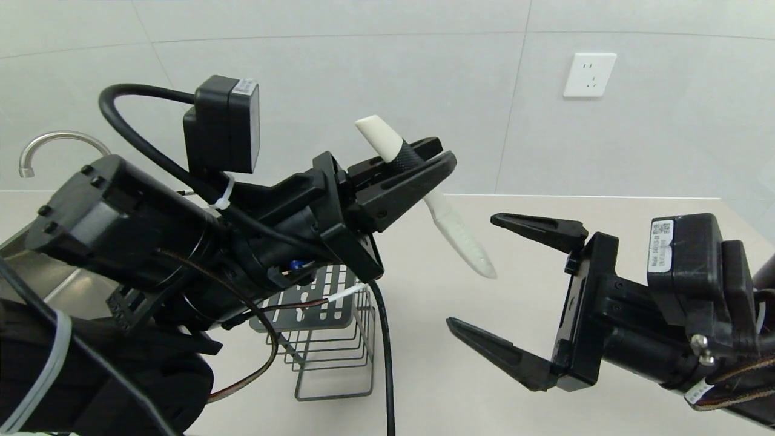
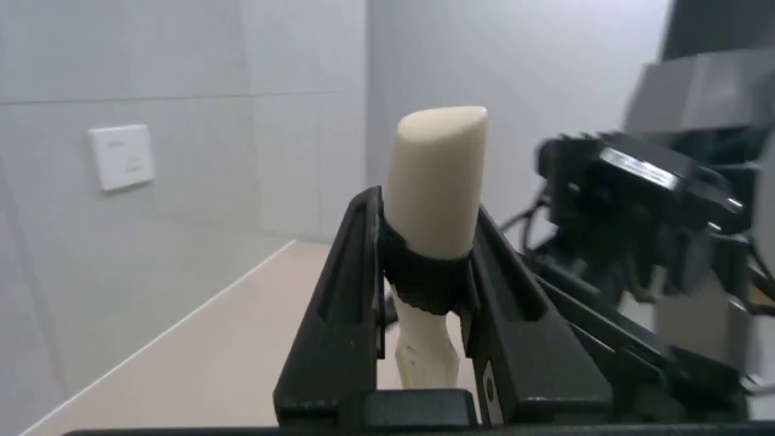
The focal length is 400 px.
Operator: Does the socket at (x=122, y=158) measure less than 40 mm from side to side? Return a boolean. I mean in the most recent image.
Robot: False
